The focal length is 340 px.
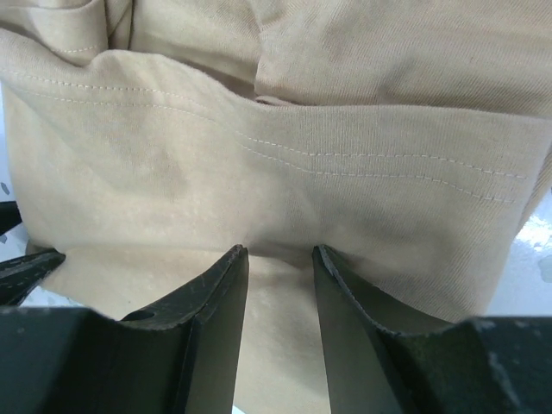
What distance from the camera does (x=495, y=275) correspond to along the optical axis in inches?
4.58

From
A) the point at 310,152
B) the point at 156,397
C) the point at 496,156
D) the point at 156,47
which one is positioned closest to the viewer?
the point at 156,397

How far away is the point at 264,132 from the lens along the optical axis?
12.3 cm

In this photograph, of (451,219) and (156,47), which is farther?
(156,47)

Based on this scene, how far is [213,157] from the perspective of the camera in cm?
14.6

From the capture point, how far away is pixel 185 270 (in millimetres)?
180

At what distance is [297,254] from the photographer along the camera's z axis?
0.15 metres

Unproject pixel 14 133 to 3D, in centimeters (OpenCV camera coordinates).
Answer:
(-14.5, -4.3, 18.1)

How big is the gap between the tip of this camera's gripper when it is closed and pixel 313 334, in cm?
4.7

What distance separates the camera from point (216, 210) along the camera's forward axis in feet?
0.51

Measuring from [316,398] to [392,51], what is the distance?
160mm

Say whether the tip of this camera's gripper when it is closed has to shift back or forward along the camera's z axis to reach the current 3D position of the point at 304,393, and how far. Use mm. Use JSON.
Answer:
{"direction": "forward", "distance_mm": 24}

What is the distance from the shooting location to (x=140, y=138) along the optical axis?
0.489 ft

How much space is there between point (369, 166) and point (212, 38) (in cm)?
7.6

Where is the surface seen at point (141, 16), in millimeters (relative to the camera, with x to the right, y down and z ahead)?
(-57, -79, 136)

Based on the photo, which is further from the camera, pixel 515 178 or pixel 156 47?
pixel 156 47

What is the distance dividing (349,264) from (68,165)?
149mm

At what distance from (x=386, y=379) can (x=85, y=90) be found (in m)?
0.15

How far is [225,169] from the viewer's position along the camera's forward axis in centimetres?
14.6

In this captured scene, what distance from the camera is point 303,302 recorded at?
159mm

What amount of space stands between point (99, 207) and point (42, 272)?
0.256 ft

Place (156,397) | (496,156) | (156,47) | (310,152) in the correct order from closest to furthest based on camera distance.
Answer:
(156,397) → (496,156) → (310,152) → (156,47)

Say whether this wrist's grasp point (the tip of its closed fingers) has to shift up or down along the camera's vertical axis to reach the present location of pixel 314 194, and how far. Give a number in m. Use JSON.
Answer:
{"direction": "up", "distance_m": 0.025}

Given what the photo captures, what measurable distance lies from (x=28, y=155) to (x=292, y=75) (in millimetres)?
159

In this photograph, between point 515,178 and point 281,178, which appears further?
point 281,178

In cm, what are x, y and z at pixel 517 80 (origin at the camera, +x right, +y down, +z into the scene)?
(6.4, -3.6, 9.1)

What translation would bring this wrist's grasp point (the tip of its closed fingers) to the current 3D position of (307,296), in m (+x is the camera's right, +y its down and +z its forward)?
(0.013, 0.021, 0.006)
